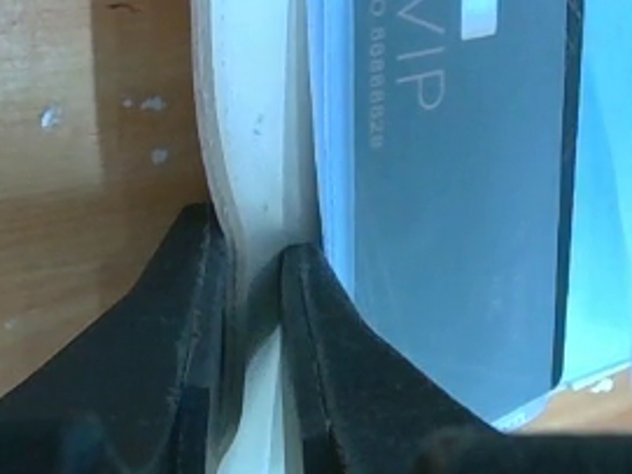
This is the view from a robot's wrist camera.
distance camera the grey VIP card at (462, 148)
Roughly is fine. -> Roughly 6 inches
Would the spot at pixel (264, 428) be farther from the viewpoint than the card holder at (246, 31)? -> Yes
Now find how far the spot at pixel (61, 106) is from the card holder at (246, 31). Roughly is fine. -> Roughly 1 inch
